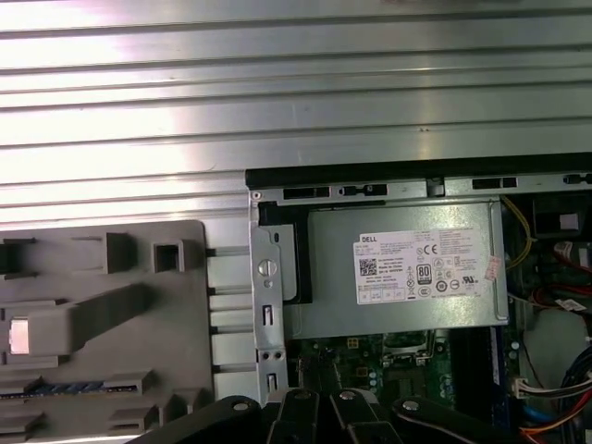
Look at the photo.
[INFO] camera-to-point at (176, 286) distance: 370 mm
[INFO] camera-to-point at (314, 13) distance: 387 mm
[INFO] camera-to-point at (151, 22) distance: 383 mm
